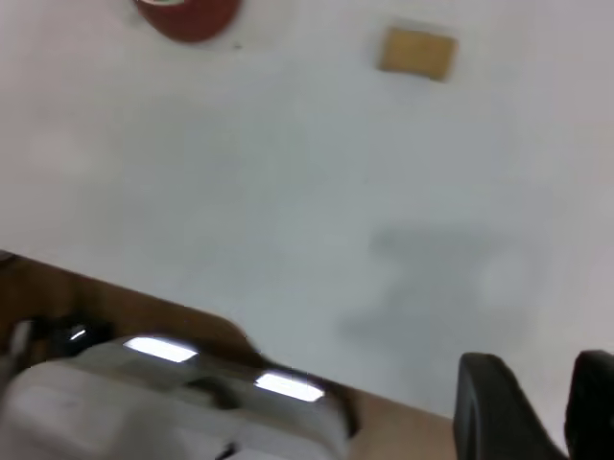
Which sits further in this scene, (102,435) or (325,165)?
(325,165)

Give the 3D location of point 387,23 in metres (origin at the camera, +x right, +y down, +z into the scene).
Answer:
(0.075, -0.187, 0.519)

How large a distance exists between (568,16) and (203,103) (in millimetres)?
326

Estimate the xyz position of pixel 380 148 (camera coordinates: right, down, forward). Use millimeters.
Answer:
(70, -78, 523)

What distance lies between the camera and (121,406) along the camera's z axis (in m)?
0.436

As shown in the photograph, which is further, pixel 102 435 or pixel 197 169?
pixel 197 169

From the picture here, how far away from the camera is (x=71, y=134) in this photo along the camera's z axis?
55.1cm

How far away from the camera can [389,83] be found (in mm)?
521

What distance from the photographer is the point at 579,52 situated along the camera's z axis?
0.503 m

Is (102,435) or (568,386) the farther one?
(568,386)

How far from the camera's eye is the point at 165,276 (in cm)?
54.4

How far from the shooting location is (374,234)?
526mm

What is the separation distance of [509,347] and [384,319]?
0.112 metres

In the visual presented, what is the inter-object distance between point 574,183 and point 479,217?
8.4cm

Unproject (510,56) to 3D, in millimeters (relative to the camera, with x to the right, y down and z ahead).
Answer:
(181, -155, 509)

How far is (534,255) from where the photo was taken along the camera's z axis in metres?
0.514

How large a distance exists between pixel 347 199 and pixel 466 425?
0.436m

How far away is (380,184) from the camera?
1.721ft

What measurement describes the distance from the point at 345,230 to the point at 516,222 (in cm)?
14.9

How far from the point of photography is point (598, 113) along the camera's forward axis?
50.4cm

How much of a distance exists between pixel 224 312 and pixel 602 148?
36.2 centimetres
